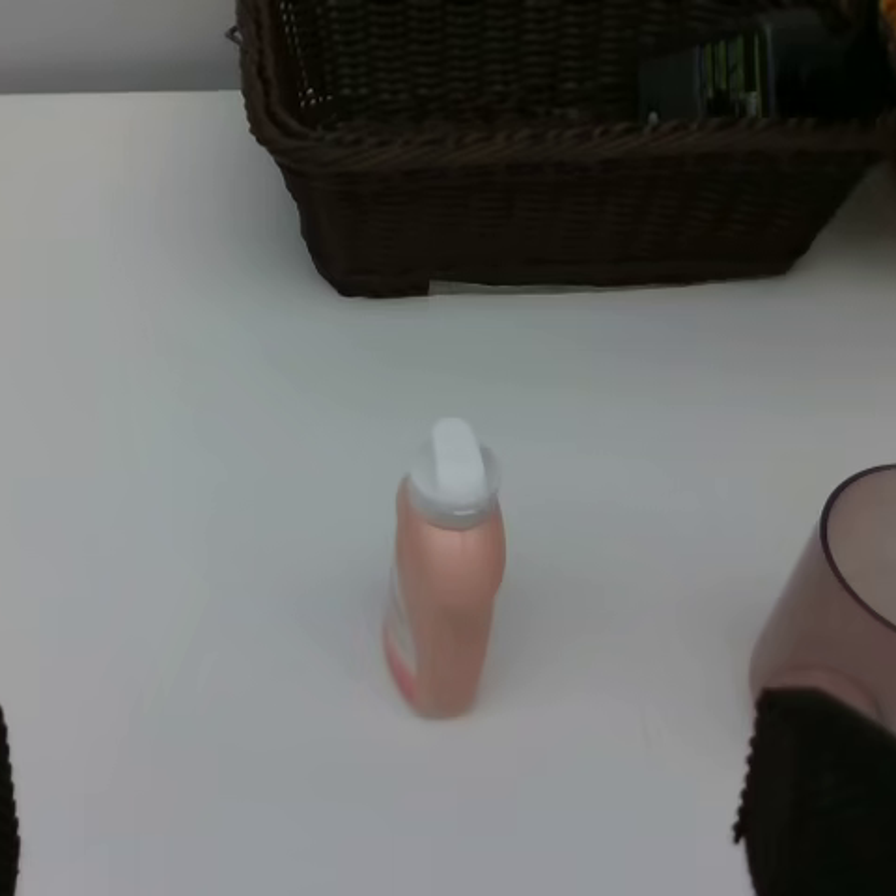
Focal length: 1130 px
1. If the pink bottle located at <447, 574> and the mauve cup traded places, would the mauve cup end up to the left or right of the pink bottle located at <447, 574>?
Left
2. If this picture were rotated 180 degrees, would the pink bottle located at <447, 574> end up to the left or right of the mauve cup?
Right
